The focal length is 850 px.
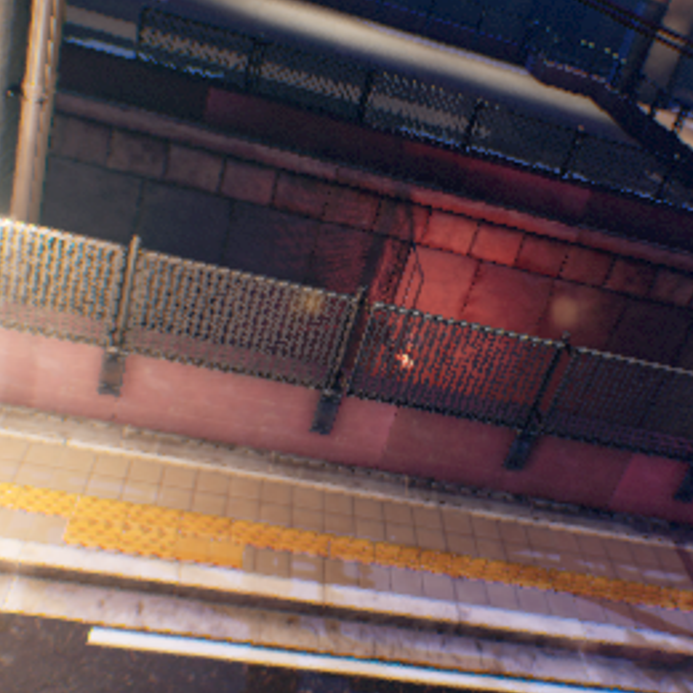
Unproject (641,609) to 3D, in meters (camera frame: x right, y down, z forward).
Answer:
(3.28, 2.87, 9.29)

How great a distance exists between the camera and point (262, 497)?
934cm

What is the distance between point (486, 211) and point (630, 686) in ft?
42.3

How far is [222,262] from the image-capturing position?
801 inches

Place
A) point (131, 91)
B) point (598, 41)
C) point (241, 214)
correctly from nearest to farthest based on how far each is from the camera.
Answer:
point (131, 91) < point (241, 214) < point (598, 41)

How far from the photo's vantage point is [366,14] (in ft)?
126

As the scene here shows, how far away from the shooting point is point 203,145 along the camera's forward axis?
1869 centimetres

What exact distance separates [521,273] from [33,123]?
13.3 m

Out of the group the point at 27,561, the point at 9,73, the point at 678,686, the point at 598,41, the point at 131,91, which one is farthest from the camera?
the point at 598,41

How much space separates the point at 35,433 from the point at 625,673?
6602 millimetres

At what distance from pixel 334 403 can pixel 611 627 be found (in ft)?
12.5

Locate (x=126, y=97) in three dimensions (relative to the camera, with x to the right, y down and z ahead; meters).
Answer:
(-4.61, -5.37, 18.49)

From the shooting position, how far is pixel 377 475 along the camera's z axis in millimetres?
10075

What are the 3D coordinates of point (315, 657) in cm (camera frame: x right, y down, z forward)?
(-24, 281, 799)

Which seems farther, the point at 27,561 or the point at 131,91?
the point at 131,91

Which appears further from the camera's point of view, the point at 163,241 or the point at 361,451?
the point at 163,241

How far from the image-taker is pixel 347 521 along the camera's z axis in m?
9.35

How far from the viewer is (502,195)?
19.8 m

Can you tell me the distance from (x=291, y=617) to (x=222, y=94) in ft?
43.2

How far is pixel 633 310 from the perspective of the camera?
69.9 feet

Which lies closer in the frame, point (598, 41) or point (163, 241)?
point (163, 241)

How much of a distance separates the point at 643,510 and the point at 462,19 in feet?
148

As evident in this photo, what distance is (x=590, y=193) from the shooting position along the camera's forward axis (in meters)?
19.8
